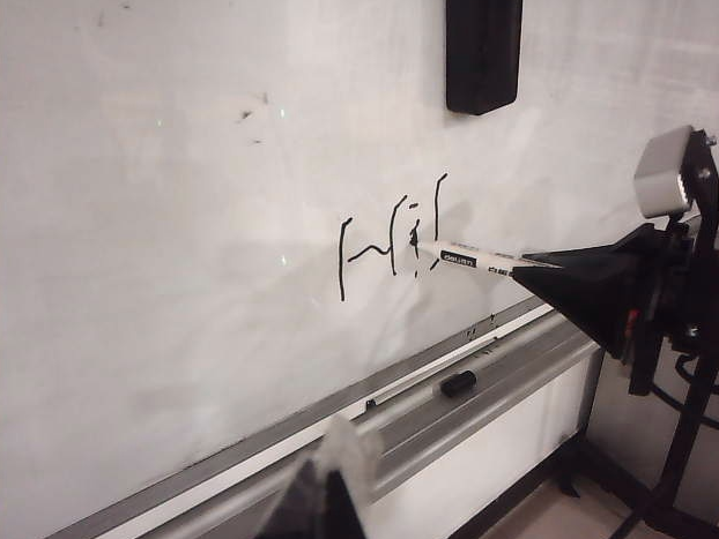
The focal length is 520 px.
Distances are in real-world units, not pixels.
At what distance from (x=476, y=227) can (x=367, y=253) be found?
0.128 meters

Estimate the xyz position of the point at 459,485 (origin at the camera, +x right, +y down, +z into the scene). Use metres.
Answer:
(0.246, 0.532, 1.290)

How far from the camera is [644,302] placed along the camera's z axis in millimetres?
293

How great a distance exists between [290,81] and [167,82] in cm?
7.0

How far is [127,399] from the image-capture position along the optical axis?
1.006ft

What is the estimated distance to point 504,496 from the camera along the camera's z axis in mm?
1480

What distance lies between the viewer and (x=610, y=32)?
1.588ft

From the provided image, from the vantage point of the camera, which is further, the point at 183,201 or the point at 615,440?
the point at 615,440

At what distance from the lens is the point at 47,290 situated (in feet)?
0.842

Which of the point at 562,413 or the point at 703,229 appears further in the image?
the point at 562,413

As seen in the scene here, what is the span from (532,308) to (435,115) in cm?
29.0

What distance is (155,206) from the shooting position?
0.274 meters

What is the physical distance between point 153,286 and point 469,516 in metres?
1.340

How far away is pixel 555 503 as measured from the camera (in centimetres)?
152.5

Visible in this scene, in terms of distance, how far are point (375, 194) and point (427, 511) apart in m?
1.071

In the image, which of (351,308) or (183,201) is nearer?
(183,201)

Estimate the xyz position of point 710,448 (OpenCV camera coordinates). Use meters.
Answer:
(0.850, 0.434, 1.259)

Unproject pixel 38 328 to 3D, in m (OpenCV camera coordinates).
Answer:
(-0.158, 0.029, 0.260)

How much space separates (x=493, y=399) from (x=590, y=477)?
4.440ft

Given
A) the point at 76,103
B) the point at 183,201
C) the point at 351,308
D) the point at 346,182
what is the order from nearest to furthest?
the point at 76,103 → the point at 183,201 → the point at 346,182 → the point at 351,308

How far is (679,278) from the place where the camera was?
0.302m

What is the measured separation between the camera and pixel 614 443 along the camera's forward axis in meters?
1.554

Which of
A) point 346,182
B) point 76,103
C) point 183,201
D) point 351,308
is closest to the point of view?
point 76,103
